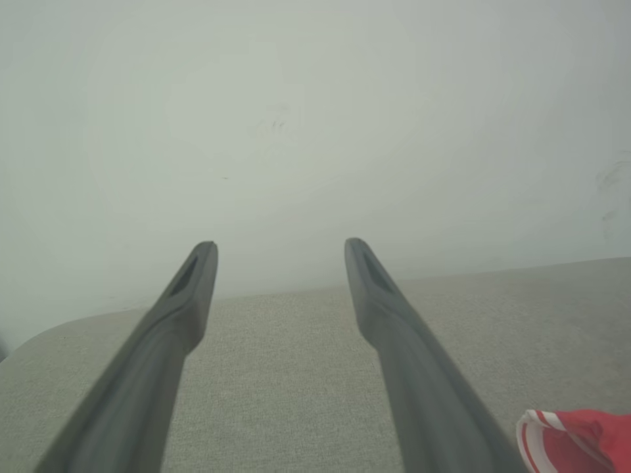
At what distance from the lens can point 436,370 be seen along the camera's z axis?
0.063 meters

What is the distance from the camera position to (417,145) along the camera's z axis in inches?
24.56

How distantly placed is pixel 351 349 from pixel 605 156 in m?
0.735

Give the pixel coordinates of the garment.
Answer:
(620,437)

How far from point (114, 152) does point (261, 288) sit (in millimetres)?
380

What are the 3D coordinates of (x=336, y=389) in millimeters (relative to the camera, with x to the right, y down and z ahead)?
(21, 146, 314)

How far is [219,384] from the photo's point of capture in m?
0.324

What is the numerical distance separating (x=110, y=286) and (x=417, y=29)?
76.6 cm

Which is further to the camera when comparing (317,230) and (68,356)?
(317,230)

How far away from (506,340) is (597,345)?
3.64 inches

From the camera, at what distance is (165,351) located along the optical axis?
0.069m

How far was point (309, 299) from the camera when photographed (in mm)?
479

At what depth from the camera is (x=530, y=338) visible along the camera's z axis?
1.217ft

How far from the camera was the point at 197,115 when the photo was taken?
54.8cm

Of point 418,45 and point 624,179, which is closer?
point 418,45

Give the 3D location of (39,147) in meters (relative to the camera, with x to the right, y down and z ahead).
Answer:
(-0.489, -0.158, 0.528)

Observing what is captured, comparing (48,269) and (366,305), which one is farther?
(48,269)

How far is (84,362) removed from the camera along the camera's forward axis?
1.206 ft
